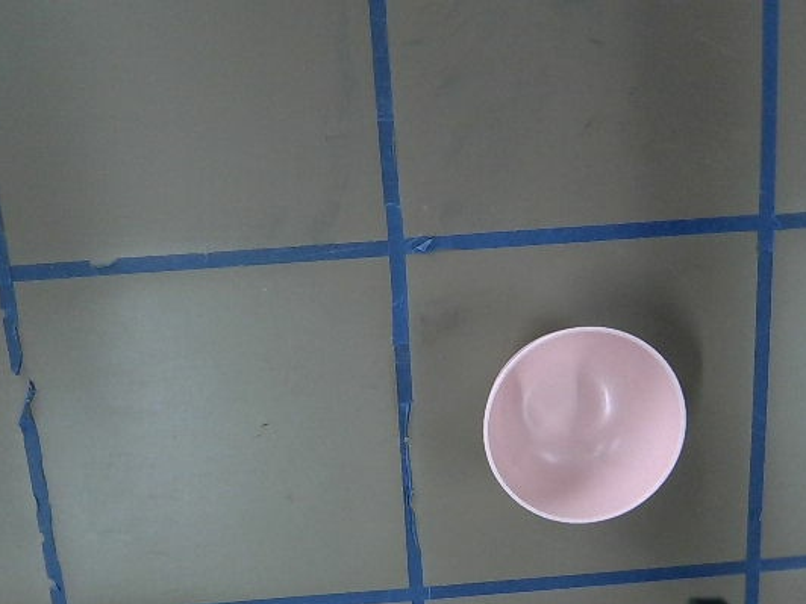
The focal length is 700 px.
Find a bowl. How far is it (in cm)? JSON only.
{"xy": [585, 420], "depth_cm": 46.3}
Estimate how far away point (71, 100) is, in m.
0.41
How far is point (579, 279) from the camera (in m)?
0.45
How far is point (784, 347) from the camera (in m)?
0.46
